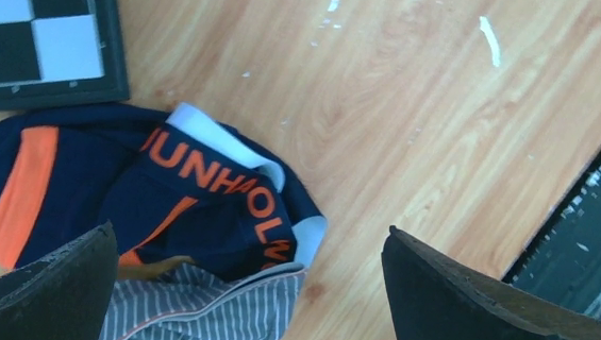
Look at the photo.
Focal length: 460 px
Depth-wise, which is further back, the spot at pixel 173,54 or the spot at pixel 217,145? Looks like the spot at pixel 173,54.
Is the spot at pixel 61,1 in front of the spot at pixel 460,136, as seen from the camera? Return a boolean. true
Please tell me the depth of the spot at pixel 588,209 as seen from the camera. The spot at pixel 588,209 sits about 0.351 m away.
